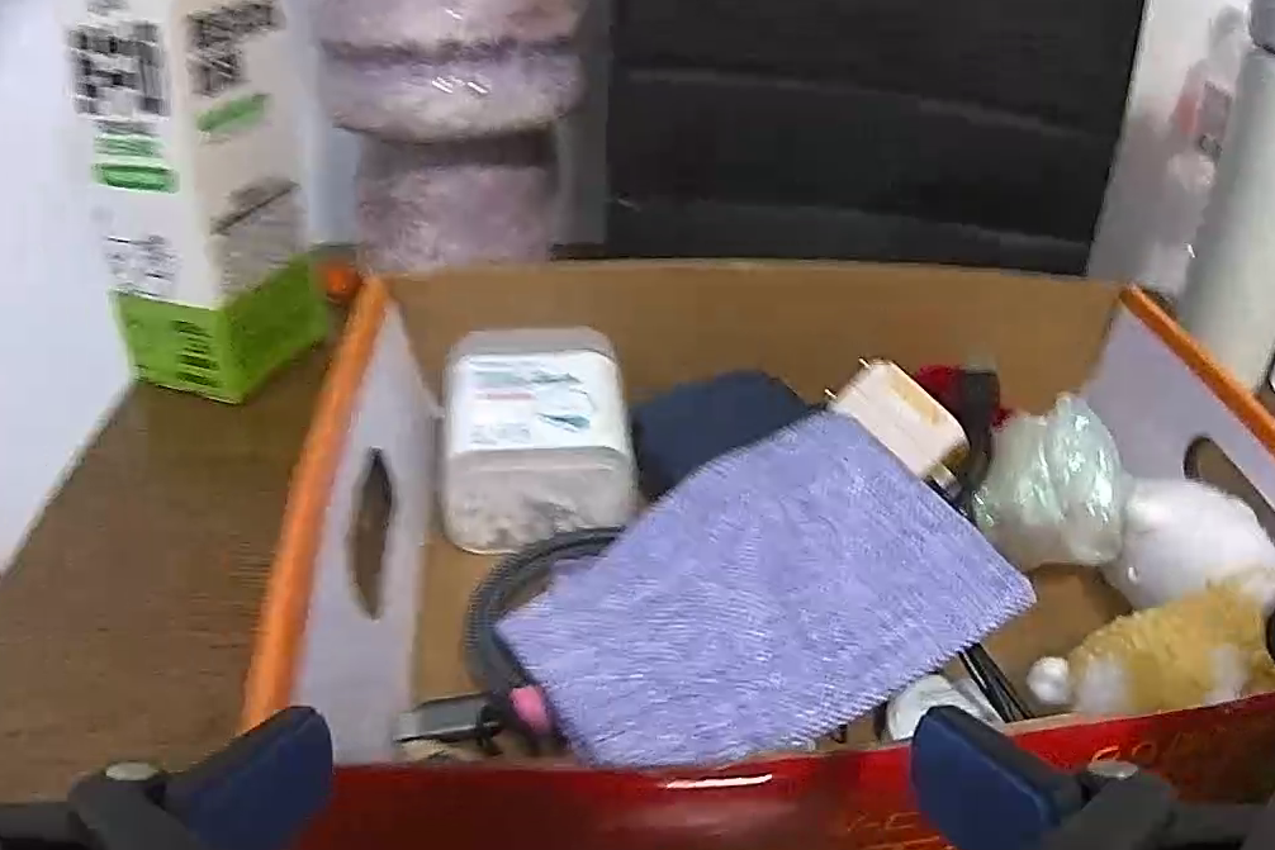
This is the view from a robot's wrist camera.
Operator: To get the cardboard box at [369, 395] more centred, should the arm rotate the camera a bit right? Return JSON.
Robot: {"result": "no"}
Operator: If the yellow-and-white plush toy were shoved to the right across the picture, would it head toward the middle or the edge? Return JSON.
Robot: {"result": "the edge"}
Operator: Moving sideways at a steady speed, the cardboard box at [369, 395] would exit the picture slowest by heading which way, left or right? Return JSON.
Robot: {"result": "right"}
